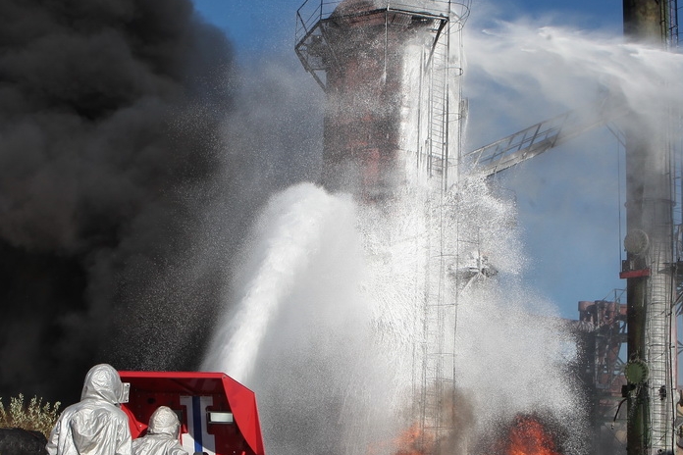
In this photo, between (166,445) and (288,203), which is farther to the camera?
(288,203)

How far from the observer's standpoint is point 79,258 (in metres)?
24.1

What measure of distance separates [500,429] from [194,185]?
38.2 ft

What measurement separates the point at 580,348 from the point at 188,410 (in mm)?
28098

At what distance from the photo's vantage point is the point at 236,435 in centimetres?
786

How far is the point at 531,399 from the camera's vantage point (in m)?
24.8

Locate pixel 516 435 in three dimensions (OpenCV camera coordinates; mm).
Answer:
(5060, 6027, 23034)

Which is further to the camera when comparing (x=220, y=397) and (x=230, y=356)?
(x=230, y=356)

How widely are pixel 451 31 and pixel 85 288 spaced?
13588 mm

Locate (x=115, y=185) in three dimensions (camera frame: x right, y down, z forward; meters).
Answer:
(-6.43, -1.17, 22.98)

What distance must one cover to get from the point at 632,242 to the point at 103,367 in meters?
16.0

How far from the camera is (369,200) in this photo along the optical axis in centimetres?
2209

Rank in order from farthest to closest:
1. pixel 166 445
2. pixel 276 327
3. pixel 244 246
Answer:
pixel 244 246 → pixel 276 327 → pixel 166 445

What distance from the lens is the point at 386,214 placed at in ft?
70.7

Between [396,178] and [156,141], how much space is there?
7186 mm

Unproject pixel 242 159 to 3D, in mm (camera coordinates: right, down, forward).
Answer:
(-3056, -2095, 25122)

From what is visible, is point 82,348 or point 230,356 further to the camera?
point 82,348

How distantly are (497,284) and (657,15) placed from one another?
26.8ft

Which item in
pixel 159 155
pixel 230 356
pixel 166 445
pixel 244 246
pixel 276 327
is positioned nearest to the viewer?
pixel 166 445

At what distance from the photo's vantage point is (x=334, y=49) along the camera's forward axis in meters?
24.4

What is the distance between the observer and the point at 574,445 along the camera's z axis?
27236mm

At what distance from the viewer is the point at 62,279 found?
25106 mm

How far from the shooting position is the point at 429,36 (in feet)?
79.3
